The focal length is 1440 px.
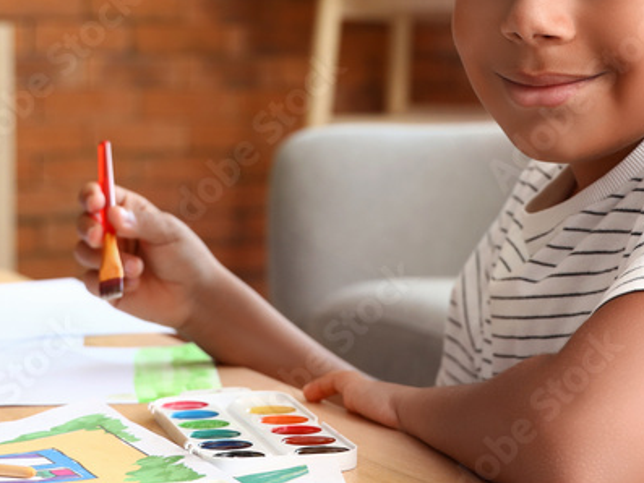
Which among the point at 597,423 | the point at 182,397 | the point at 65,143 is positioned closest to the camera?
the point at 597,423

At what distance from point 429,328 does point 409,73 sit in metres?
2.25

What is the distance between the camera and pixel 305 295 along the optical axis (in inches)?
74.6

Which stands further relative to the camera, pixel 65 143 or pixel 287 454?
pixel 65 143

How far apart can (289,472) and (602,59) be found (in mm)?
284

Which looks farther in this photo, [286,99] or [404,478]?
[286,99]

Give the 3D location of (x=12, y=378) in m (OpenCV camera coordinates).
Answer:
(-0.19, 0.08, 0.89)

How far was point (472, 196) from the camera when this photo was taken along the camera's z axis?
1966mm

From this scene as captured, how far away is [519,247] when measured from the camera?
3.03 feet

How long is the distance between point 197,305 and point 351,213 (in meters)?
0.94

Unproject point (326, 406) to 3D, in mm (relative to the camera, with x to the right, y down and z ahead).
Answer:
(3, 92, 823)

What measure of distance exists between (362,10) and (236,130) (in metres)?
0.47

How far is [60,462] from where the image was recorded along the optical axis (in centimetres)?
68

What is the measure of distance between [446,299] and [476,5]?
2.82 ft

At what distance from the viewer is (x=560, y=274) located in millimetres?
858

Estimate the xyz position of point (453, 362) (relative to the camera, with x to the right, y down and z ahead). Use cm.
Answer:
(9, 8, 102)

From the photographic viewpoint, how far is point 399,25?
11.9 ft

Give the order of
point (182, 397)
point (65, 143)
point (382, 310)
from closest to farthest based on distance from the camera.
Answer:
point (182, 397), point (382, 310), point (65, 143)

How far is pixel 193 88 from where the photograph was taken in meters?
3.52

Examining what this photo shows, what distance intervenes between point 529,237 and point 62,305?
41 centimetres

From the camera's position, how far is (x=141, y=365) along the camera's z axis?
0.94 m

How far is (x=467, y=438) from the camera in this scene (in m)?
0.68

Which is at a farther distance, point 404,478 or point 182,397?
point 182,397
